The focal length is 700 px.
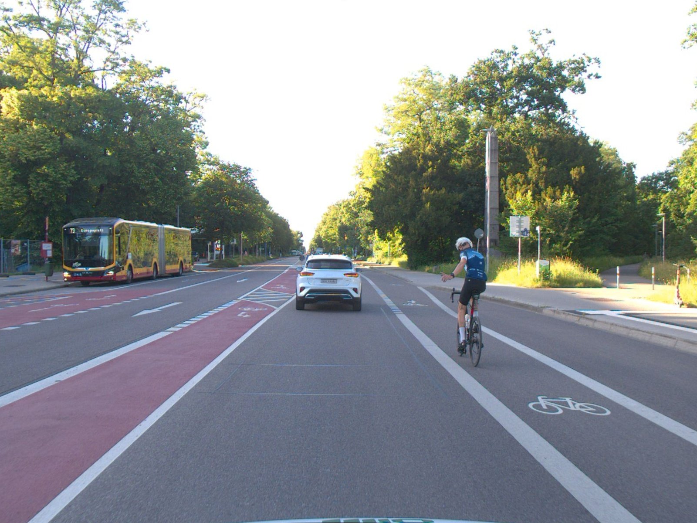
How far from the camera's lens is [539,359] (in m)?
10.7

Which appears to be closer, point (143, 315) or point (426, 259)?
point (143, 315)

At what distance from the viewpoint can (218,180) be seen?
75.5 m

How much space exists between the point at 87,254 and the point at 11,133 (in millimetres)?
18570

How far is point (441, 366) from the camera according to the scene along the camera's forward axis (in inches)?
390

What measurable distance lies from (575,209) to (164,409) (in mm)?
56167

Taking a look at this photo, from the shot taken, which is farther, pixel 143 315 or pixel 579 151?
pixel 579 151

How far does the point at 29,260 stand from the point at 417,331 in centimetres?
3368

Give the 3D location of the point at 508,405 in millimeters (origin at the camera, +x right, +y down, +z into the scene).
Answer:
(1688, 1445, 7453)

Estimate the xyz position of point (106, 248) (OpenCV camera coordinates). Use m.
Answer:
(-11.76, -0.61, 34.11)

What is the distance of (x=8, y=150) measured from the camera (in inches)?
1863

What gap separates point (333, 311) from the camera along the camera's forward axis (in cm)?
1951

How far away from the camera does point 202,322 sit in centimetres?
1550

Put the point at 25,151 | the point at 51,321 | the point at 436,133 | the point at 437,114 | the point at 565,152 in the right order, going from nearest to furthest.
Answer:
1. the point at 51,321
2. the point at 25,151
3. the point at 565,152
4. the point at 436,133
5. the point at 437,114

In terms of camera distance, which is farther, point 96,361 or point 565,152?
point 565,152

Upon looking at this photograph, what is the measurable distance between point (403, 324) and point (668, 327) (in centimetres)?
556

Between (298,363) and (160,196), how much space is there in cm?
4621

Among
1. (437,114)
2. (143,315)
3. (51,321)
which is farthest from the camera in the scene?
(437,114)

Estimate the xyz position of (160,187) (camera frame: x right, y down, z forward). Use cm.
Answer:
(-1436, -542, 5363)

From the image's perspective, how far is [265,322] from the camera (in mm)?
15951

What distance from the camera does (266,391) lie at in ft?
26.1

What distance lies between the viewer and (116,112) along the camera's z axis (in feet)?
174

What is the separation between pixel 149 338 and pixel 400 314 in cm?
787
